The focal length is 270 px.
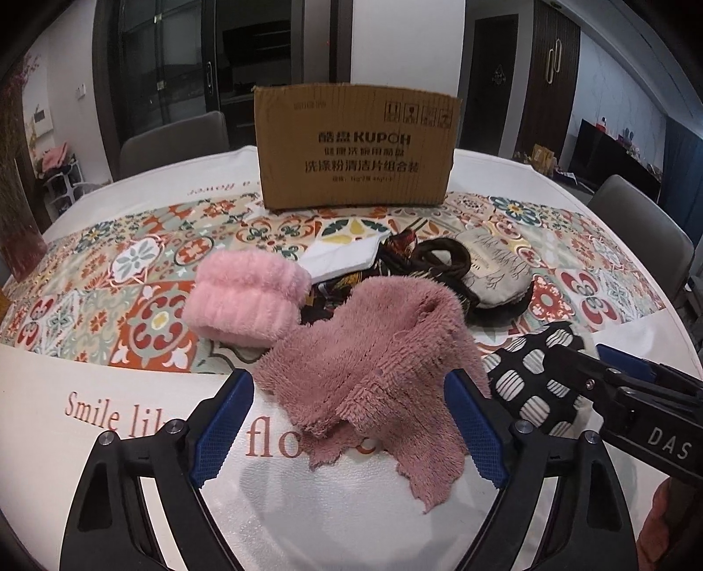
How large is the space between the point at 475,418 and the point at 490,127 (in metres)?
3.32

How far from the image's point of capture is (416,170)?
0.29m

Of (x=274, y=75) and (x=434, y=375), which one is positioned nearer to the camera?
(x=434, y=375)

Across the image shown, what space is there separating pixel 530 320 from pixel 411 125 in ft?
0.77

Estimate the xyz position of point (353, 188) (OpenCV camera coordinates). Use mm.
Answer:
(7, -129, 299)

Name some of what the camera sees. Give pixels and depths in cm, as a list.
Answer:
- light-pink fluffy roll (246, 301): 14.3 cm
- dusty-pink fuzzy cloth (382, 365): 12.0 cm
- brown cardboard box (357, 147): 26.2 cm

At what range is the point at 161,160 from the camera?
1.802 feet

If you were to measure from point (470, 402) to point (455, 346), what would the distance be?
1.56 inches

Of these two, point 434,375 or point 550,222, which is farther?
point 550,222

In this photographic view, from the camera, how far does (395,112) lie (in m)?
0.23

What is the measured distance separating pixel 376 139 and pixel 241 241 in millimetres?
183

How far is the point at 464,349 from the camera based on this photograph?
5.04 inches

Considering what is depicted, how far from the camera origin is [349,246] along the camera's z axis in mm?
209

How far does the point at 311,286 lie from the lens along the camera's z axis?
17.4 centimetres

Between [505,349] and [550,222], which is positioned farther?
[550,222]

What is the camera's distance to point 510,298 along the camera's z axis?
0.19m

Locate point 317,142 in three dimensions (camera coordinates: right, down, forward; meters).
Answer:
(-0.033, -0.166, 0.251)

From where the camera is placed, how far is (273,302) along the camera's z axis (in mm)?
146
